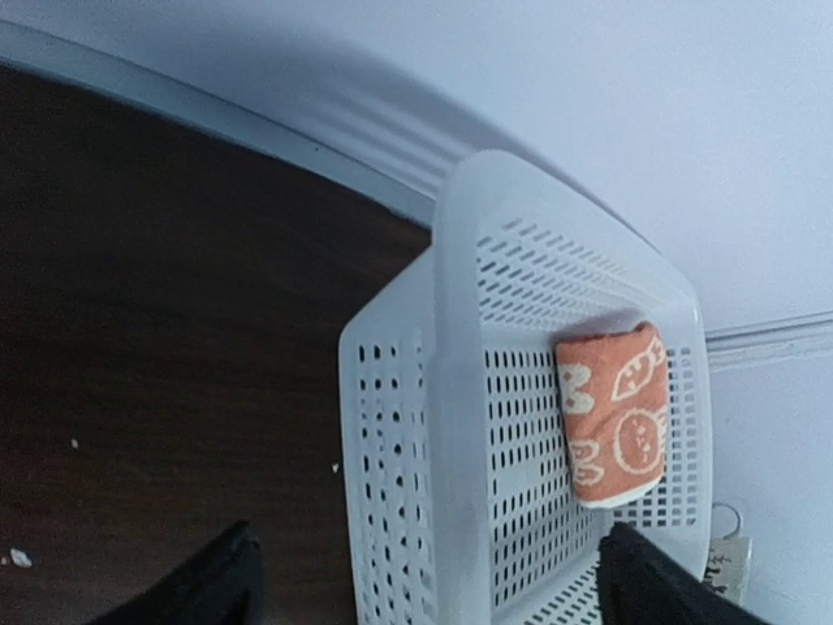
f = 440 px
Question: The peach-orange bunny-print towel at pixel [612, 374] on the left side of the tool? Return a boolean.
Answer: false

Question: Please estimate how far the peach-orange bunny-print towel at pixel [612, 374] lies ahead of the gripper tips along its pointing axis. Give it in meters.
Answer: The peach-orange bunny-print towel at pixel [612, 374] is 0.190 meters ahead.

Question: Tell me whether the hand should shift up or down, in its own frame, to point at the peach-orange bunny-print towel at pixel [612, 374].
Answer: In the gripper's own frame, pointing straight at the peach-orange bunny-print towel at pixel [612, 374] requires the gripper to move down.

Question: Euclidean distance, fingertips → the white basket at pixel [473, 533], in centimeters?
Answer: Around 1.4 centimeters, I'd say.

